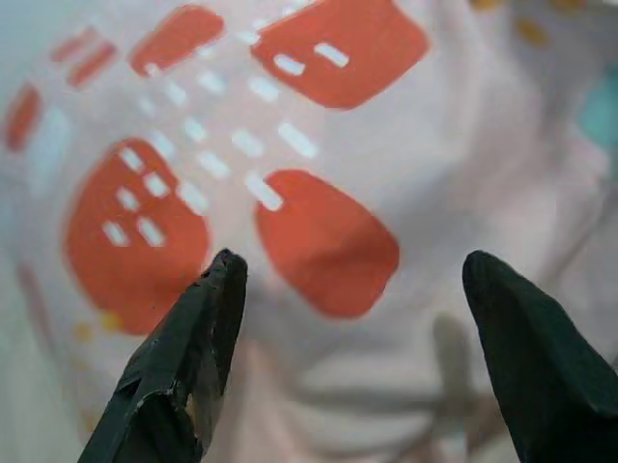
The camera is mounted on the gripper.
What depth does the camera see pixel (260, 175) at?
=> 14.7 cm
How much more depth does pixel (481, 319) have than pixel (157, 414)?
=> 3.6 cm
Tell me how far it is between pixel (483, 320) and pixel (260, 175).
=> 9.1 cm
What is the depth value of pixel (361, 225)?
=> 13.2 cm
